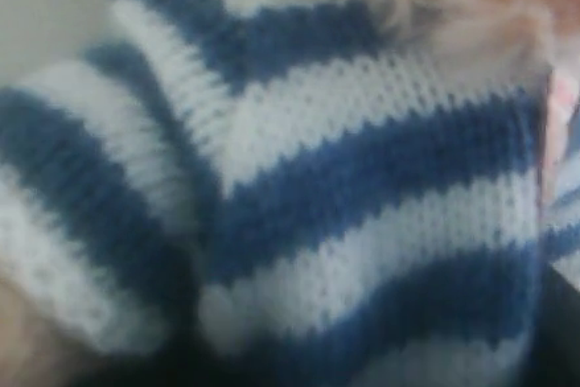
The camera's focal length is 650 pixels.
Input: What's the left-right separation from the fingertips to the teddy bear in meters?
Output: Right: 0.001 metres.
